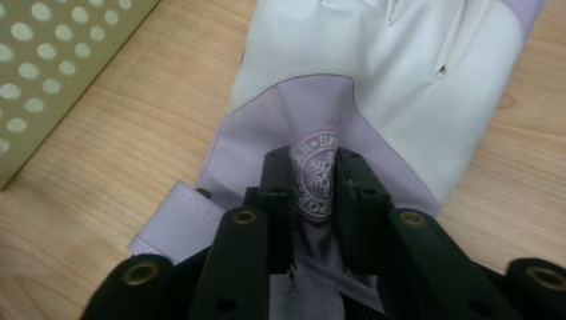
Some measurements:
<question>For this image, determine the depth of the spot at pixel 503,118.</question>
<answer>16.9cm</answer>
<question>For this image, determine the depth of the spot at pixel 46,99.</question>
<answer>17.9cm</answer>
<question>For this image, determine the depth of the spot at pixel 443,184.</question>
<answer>11.3cm</answer>
